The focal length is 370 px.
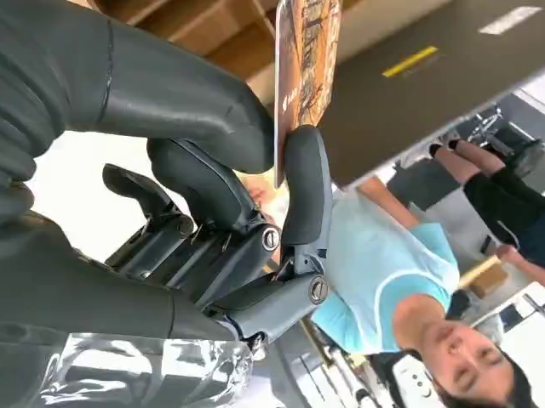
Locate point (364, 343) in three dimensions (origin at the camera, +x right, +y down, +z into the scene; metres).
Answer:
(0.221, 0.337, 0.870)

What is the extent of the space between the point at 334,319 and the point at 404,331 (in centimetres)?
16.7

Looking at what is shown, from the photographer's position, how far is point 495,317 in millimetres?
2522

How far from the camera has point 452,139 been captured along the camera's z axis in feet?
7.427

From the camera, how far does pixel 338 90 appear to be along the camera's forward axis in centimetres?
45.2

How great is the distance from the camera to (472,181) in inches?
78.86

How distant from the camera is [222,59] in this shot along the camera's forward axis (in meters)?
0.333

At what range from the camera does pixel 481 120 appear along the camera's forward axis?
2.354 metres

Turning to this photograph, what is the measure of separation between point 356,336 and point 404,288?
0.538 ft

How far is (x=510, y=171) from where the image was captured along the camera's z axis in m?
2.051

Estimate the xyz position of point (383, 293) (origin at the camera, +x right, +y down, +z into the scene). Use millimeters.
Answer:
(263, 213, 856)

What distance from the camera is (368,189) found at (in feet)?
3.291

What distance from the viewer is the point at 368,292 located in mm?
868

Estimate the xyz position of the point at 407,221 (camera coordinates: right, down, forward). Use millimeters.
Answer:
(353, 45, 945)

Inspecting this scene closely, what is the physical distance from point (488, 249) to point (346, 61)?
263.3cm
